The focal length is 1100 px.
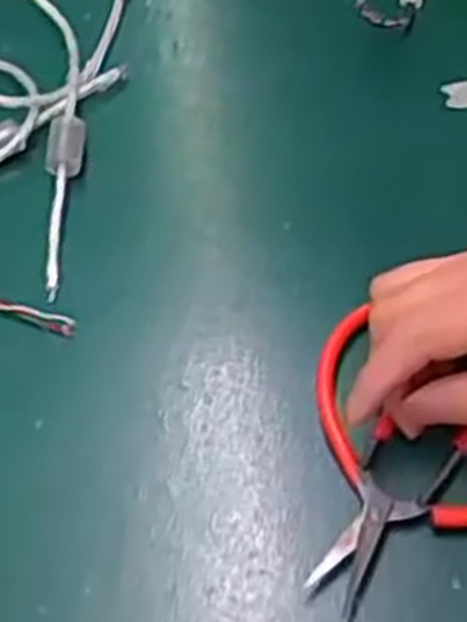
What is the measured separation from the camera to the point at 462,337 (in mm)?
373

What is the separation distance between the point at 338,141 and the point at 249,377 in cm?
12.7

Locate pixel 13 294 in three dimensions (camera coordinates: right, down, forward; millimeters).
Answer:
(-92, -7, 457)

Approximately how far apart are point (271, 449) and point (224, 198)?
117 mm

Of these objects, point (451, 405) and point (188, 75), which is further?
point (188, 75)

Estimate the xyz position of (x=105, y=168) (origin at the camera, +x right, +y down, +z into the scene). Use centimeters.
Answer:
(-5.6, -6.2, 47.7)

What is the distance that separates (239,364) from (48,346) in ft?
0.26

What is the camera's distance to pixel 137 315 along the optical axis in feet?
1.47

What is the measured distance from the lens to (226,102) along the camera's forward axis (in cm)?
51.1

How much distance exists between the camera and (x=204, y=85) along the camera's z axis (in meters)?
0.52

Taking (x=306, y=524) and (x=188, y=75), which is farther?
(x=188, y=75)

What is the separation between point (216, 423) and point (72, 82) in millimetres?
178

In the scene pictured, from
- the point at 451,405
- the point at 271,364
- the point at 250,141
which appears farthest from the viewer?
the point at 250,141

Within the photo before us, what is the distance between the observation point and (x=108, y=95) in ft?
1.65

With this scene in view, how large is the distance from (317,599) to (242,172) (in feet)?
0.61

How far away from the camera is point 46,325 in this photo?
0.45 metres

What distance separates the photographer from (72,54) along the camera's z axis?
50.5 centimetres

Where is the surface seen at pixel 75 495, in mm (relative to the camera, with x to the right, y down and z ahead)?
(-59, 68, 422)

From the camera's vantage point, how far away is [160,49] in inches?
20.55

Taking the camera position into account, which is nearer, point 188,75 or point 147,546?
point 147,546

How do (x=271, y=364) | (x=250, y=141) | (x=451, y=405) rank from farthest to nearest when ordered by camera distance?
(x=250, y=141) → (x=271, y=364) → (x=451, y=405)

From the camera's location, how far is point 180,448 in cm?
42.6

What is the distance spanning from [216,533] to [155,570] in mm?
25
